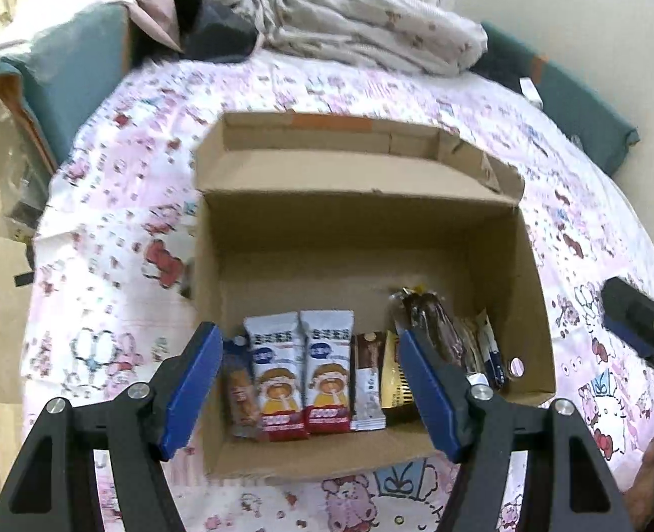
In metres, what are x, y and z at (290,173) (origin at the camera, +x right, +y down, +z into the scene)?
(-0.029, -0.074, 0.240)

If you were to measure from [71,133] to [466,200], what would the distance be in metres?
0.555

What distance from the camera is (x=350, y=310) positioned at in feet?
0.955

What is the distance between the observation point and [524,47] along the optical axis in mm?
831

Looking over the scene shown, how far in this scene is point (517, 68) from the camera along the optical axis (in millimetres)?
901

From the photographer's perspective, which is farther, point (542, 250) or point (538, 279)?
point (542, 250)

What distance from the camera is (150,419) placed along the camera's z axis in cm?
6.4

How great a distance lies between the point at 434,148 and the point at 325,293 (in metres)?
0.258

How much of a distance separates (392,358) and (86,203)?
42.2cm

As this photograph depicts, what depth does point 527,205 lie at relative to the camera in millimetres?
474

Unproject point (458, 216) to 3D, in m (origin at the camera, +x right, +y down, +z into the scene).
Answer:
(0.120, -0.044, 0.263)

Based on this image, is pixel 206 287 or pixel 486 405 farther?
pixel 206 287

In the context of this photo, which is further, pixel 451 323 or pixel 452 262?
pixel 452 262

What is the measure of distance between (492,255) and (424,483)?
0.774ft

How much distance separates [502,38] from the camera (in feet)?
2.974

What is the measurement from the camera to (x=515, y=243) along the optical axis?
259 millimetres

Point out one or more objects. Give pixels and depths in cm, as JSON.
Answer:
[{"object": "open cardboard box", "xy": [358, 229], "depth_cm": 26.9}, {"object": "dark chocolate pack", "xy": [433, 325], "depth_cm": 26.6}, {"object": "crumpled blanket", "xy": [358, 22], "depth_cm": 70.3}, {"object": "brown bar", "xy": [368, 380], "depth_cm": 25.0}]

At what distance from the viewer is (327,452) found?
190mm
